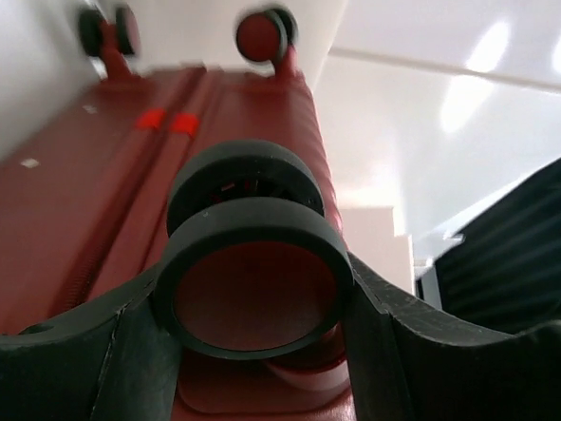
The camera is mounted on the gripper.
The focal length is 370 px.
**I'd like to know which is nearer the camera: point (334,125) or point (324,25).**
Point (324,25).

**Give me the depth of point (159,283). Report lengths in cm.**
9.5 centimetres.

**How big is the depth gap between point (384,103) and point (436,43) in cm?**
11.9 centimetres.

